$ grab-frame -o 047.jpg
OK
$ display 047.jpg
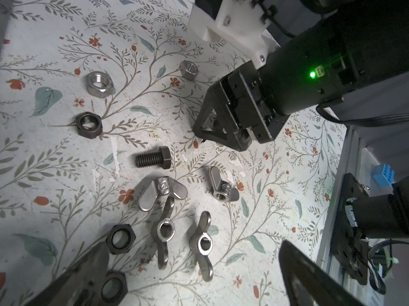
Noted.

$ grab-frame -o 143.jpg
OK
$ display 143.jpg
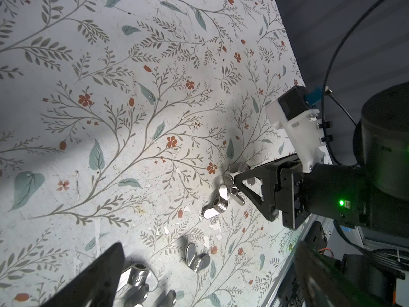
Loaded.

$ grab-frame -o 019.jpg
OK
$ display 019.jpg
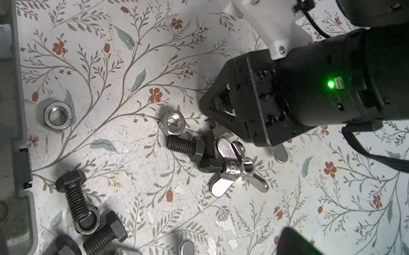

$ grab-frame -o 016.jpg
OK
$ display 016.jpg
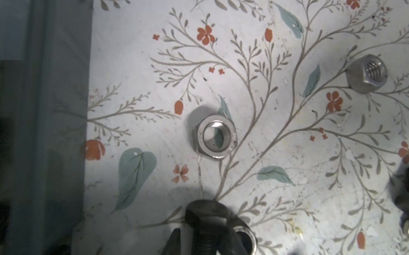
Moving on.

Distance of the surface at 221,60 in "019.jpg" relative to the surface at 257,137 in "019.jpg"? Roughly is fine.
147 millimetres

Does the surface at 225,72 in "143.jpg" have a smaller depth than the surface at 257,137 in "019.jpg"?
no

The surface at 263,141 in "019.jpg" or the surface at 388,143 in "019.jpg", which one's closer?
the surface at 263,141 in "019.jpg"

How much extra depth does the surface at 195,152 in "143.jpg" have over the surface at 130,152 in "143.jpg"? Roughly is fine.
48 millimetres

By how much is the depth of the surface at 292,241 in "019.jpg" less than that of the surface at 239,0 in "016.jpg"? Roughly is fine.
37 millimetres

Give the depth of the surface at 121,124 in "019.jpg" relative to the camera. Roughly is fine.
256 millimetres

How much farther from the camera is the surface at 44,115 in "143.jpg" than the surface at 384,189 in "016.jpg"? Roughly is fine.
36 millimetres

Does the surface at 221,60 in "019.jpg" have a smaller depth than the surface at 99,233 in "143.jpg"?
no

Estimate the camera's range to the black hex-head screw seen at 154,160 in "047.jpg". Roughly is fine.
172 millimetres

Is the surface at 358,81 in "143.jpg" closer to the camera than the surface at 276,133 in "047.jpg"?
no

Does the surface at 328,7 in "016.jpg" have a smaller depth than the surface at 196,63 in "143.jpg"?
yes

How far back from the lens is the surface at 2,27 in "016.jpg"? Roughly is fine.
76 millimetres

